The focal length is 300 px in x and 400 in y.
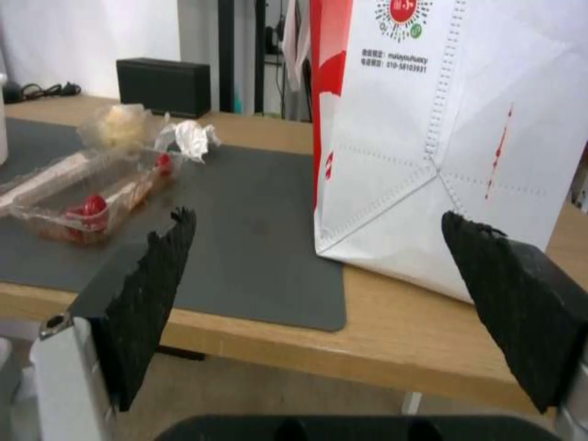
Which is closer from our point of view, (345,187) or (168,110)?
(345,187)

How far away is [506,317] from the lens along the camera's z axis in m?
0.090

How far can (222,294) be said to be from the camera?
0.276m

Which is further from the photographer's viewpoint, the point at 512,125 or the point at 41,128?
the point at 41,128

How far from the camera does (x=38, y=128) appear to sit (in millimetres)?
594

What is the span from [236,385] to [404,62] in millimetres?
1099

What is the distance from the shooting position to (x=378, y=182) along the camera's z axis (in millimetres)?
287

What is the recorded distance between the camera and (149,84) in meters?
0.746

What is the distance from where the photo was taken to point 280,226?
378 millimetres

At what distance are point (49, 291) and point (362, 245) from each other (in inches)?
11.63

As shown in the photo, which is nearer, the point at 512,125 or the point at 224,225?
the point at 512,125

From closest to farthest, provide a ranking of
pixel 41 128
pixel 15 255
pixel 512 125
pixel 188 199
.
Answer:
pixel 512 125 → pixel 15 255 → pixel 188 199 → pixel 41 128

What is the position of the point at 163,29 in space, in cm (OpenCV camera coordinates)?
(-37.0, -39.9, 82.4)

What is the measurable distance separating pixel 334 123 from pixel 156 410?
106.7cm

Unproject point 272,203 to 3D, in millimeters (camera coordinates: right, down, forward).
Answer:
(-34, -19, 428)

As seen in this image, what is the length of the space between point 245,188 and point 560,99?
0.363m

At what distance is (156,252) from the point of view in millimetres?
91

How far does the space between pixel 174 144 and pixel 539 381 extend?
0.599 m

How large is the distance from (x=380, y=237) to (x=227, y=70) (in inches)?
32.56

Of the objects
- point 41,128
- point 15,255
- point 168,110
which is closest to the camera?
point 15,255

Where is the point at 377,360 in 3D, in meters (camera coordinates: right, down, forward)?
(0.067, 0.086, 0.244)

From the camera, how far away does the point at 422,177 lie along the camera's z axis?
0.270 meters

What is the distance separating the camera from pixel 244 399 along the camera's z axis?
109.8cm
